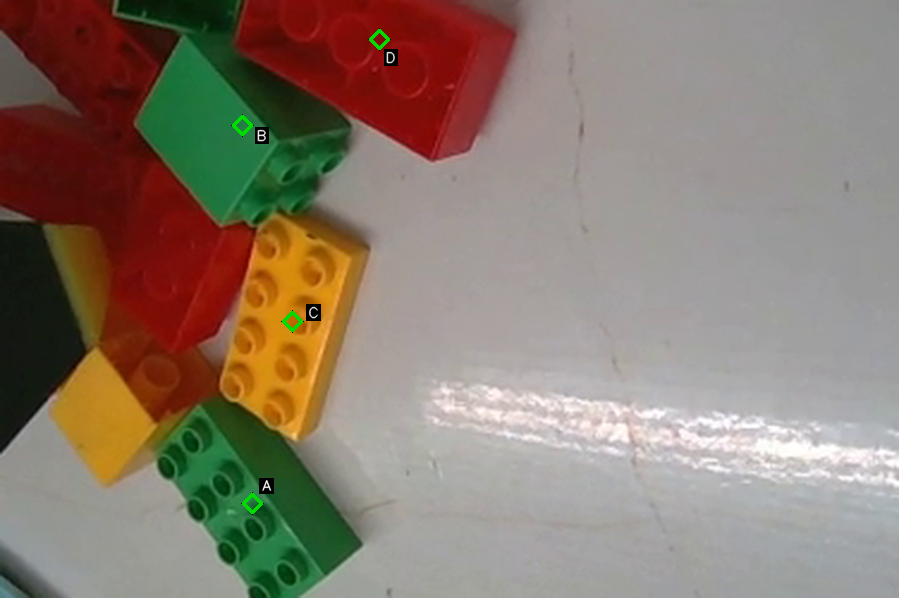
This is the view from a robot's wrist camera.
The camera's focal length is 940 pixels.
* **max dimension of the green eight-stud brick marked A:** 2.4 in
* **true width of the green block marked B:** 2.0 in
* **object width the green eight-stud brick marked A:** 1.4 in
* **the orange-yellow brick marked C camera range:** 10.3 in
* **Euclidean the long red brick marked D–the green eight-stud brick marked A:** 5.6 in
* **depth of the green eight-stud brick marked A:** 10.9 in
